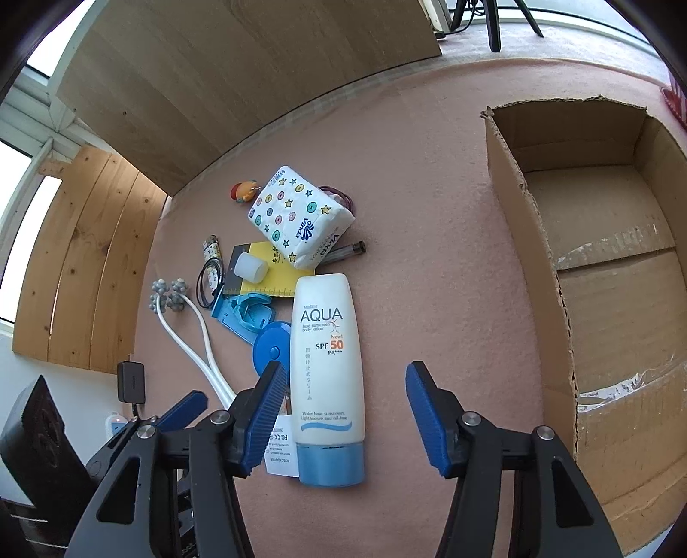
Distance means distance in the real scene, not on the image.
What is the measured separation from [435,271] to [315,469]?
0.150 meters

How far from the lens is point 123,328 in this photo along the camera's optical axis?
350 millimetres

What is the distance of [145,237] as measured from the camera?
1.359ft

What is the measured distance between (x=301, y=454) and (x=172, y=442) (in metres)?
0.103

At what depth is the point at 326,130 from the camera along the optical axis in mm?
261

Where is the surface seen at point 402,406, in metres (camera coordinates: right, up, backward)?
(0.037, -0.069, -0.155)

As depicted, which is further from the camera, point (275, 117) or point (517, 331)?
point (275, 117)

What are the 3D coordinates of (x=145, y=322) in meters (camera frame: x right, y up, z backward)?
(-0.334, -0.042, -0.353)

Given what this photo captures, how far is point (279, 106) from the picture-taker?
308mm

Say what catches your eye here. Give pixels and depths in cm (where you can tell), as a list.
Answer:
- empty box (601, 279)
- white AQUA sunscreen tube (326, 344): 16.2 cm

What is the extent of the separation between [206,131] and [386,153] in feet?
1.050

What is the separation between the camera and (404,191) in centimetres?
19.4

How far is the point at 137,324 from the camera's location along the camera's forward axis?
372mm

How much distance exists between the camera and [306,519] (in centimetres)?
15.8

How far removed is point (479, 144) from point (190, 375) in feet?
1.224

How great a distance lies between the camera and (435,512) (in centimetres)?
12.3

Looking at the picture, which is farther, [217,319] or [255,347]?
[217,319]
